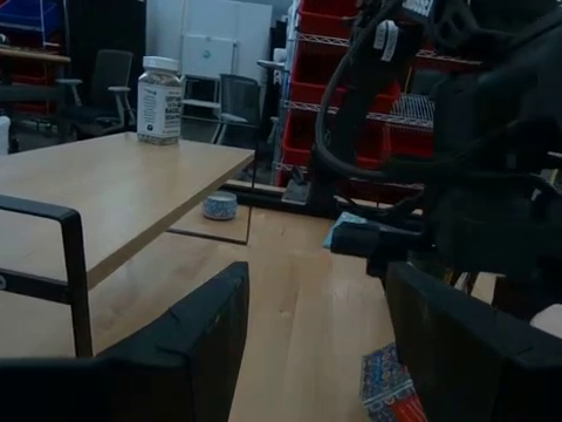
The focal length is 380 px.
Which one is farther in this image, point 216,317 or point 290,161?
point 290,161

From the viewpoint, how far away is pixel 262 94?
10.788ft

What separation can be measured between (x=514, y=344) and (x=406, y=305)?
0.104 feet

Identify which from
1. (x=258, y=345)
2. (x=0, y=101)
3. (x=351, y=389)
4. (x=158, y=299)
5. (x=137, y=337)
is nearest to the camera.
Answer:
(x=137, y=337)

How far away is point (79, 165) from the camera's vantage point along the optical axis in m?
0.354

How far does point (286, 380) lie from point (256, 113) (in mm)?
3051

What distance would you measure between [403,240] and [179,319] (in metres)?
0.209

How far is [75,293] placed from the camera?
166 mm

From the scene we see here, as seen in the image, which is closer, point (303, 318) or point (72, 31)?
point (303, 318)

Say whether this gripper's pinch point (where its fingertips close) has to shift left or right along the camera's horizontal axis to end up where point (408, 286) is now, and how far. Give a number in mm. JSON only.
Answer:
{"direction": "right", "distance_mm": 19}

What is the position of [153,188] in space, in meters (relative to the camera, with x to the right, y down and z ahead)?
(-0.107, -0.019, 0.320)

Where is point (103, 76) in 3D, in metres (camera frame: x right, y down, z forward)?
(-1.568, -1.186, 3.369)

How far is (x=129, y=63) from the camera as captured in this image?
3.361m

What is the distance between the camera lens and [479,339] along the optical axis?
6.4 cm

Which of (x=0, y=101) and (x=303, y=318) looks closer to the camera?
(x=303, y=318)

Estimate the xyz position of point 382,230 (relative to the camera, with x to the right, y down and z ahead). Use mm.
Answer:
(69, 13, 256)

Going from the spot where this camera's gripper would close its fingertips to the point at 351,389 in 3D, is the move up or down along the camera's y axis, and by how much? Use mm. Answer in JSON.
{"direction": "down", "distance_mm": 132}

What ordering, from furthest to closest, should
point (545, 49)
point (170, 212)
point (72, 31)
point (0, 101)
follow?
point (72, 31), point (0, 101), point (170, 212), point (545, 49)

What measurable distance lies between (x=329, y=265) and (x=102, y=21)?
12.492 feet

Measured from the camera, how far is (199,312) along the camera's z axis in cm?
7.4

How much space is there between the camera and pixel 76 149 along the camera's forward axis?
1.342ft

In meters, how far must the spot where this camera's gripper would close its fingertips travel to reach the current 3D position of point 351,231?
0.152

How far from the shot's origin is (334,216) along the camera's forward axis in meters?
0.745

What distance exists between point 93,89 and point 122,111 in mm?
413

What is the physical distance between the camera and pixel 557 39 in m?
0.166

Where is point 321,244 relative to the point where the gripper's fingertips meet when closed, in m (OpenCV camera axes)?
(0.055, 0.034, 0.510)

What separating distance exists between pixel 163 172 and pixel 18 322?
192 mm
